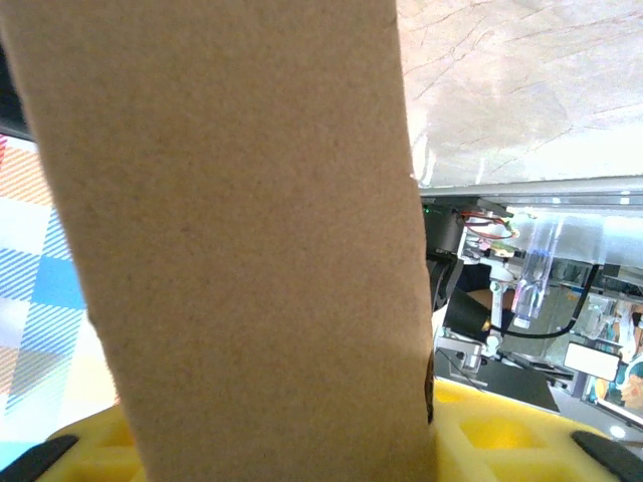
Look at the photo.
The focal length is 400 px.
Length of the straight line joining point [477, 27] and point [300, 122], in millimetres?
117mm.

Point [368, 407]: less than 100mm from camera? (yes/no)
Yes.

Tell me the distance between the camera and point [477, 27]. In millimetres, please.
138mm.

From the camera, how far is point [50, 465], in millimetres?
57mm.

